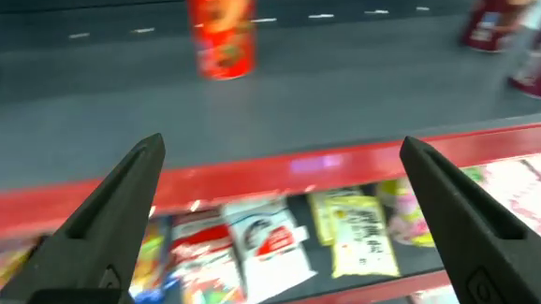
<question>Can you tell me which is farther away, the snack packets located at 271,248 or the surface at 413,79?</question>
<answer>Probably the snack packets located at 271,248.</answer>
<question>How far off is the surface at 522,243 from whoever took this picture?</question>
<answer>Estimated at 79 millimetres.</answer>
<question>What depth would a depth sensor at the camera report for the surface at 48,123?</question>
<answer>Somewhere near 328 millimetres.</answer>
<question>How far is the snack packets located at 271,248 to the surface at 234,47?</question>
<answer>It's about 421 millimetres.</answer>
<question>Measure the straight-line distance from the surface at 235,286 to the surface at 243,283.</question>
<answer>They're about 20 millimetres apart.</answer>
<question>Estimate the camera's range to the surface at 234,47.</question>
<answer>I'd say 370 millimetres.</answer>
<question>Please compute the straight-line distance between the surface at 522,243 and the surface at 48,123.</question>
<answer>roughly 399 millimetres</answer>
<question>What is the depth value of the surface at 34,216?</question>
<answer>Somewhere near 266 millimetres.</answer>
